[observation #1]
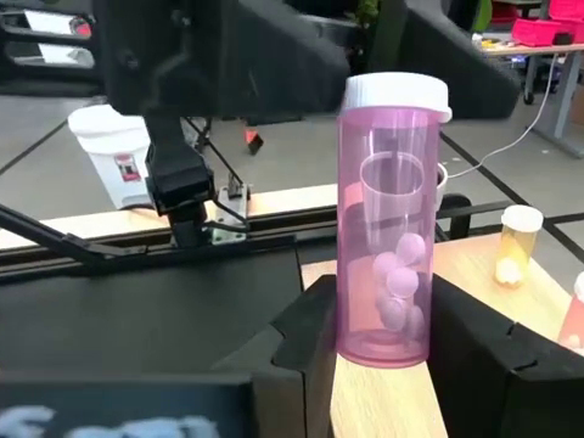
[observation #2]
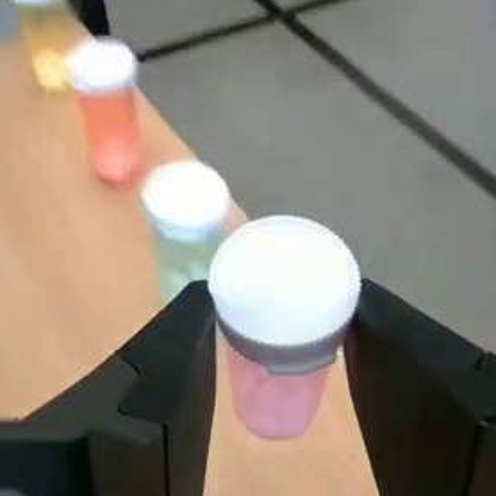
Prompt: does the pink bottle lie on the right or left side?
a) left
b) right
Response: a

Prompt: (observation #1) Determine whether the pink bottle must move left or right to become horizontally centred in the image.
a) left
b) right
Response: a

